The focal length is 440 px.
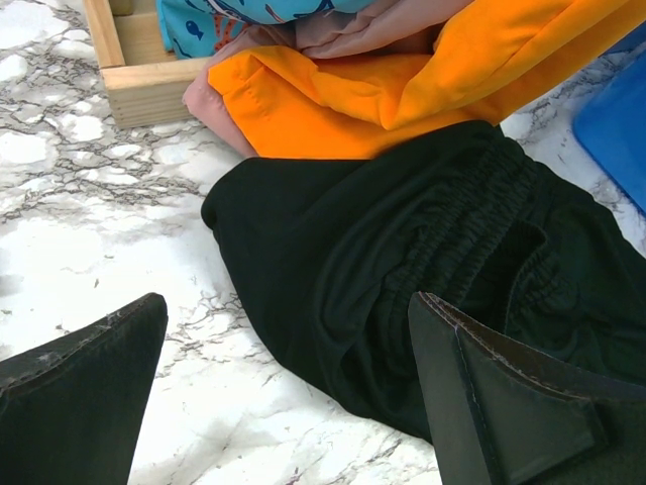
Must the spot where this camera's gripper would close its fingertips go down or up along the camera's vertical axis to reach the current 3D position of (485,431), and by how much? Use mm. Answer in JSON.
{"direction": "down", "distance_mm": 18}

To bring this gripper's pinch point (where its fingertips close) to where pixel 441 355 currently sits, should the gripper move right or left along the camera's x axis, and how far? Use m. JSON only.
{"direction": "right", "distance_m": 0.043}

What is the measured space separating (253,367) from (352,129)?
177 mm

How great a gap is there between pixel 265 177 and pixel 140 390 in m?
0.18

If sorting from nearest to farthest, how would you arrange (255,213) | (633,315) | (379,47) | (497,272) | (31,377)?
(31,377)
(379,47)
(255,213)
(497,272)
(633,315)

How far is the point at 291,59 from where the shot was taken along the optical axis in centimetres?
27.3

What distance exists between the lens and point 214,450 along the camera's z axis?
284 millimetres

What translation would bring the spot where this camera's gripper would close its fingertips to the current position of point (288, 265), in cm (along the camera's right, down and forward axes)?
(-1.0, -0.6, 12.3)

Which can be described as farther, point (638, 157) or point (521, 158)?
point (638, 157)

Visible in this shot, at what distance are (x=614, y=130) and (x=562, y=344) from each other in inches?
8.42

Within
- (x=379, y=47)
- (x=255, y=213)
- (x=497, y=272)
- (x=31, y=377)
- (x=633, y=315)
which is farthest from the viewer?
(x=633, y=315)

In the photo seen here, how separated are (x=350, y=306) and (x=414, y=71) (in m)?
0.14

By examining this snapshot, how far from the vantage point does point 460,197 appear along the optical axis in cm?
28.6

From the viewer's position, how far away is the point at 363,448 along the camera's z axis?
0.31 metres

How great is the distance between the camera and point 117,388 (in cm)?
10.7

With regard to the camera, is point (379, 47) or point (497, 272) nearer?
point (379, 47)

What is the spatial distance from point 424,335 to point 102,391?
0.09 m

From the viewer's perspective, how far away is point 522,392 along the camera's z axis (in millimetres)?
74

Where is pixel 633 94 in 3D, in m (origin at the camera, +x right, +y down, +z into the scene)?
(0.265, -0.126, 0.379)

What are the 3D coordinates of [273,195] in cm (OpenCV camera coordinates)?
(-3.2, -3.0, 27.8)

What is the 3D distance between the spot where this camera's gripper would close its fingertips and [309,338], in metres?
0.13

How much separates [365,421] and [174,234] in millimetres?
194

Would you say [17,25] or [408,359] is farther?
[17,25]

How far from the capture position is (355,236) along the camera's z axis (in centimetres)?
27.3

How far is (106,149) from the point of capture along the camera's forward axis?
31.8 centimetres

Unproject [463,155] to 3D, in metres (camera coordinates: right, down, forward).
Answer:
(0.089, -0.055, 0.280)

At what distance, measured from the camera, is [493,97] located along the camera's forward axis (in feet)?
0.87
